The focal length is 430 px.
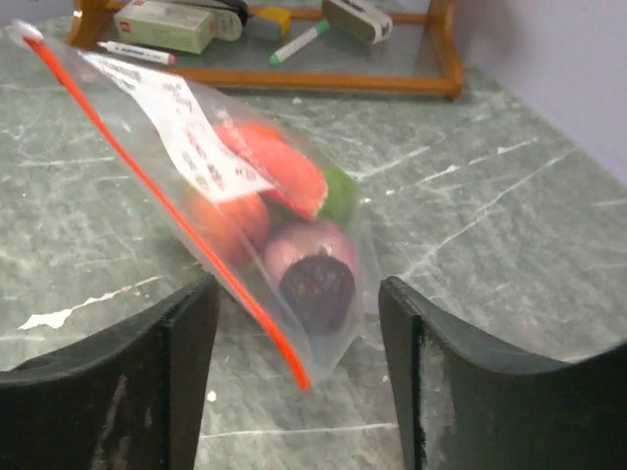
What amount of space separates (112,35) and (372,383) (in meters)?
0.54

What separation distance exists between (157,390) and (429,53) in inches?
24.34

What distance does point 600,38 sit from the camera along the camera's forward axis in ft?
1.45

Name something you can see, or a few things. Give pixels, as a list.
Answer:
- food [293, 180]

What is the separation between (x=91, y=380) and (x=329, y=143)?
0.44 metres

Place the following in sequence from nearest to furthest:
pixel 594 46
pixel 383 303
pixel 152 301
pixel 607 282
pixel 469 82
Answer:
pixel 383 303, pixel 152 301, pixel 607 282, pixel 594 46, pixel 469 82

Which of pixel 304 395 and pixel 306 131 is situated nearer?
pixel 304 395

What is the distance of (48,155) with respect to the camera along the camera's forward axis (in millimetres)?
454

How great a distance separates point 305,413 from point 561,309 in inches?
9.45

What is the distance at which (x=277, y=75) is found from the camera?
517 millimetres

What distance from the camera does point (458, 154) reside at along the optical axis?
0.48 metres

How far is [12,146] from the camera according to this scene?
45.9 cm

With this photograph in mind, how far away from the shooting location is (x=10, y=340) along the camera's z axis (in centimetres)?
33.0

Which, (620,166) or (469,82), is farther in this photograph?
(469,82)

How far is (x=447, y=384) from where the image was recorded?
0.227ft

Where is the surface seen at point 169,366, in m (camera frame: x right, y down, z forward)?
(-0.033, 0.030, 0.097)

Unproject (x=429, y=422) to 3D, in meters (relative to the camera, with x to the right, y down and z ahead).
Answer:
(0.022, 0.036, 0.081)

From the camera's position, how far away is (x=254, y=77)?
0.51 m
